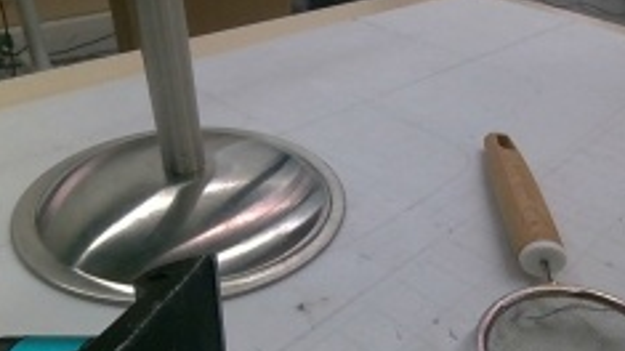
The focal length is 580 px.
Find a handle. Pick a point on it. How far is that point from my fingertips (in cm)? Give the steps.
Where the fingertips would meet: pixel (435, 298), depth ≈ 11.4 cm
Handle: pixel (527, 222), depth ≈ 25.2 cm
Ahead = object depth - fingertip depth = 25.2 - 11.4 = 13.8 cm
Right of the fingertips ≈ 5.2 cm
Down from the fingertips ≈ -2.4 cm
Distance = sqrt(ahead^2 + right^2 + down^2) = sqrt(13.8^2 + 5.2^2 + (-2.4)^2) = 14.9 cm
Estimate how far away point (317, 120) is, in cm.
35.5
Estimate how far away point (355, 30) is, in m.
0.50
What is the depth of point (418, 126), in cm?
36.2
